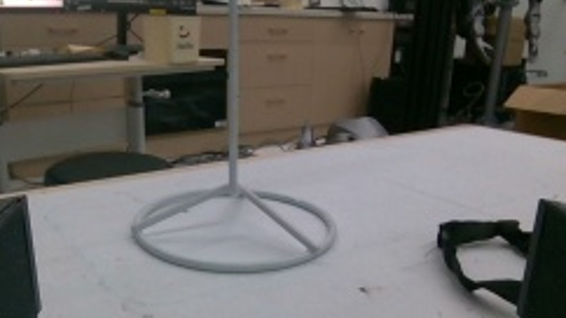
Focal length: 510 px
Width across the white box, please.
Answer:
~0.18 meters
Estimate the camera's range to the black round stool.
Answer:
~1.26 meters
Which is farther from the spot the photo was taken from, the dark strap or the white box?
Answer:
the white box
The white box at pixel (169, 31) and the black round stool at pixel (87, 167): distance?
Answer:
~0.58 meters
